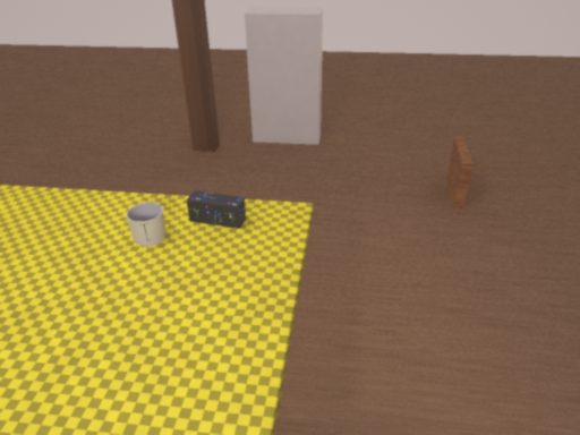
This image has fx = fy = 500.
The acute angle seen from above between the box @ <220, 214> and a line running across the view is 15 deg.
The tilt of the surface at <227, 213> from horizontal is 90 deg.
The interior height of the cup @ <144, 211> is 5.4 cm.
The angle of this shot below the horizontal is 34 deg.
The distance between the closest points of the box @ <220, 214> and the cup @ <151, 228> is 5.4 cm.
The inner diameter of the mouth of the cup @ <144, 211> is 6.7 cm.
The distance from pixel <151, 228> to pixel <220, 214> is 14.1 cm.
